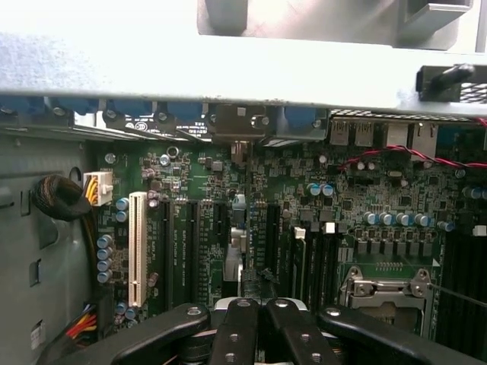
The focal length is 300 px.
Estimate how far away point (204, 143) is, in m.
0.226
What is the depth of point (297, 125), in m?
0.115
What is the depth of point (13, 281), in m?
0.158
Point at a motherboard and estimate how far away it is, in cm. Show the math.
Position in the image: (342, 224)
Endpoints: (98, 220), (450, 231)
Size in the image = sqrt((450 - 98)**2 + (231 - 220)**2) = 352 px
True size ~ 27.3 cm
Distance = focal length * true size / size in the image = 300 * 27.3 / 352 = 23.3 cm
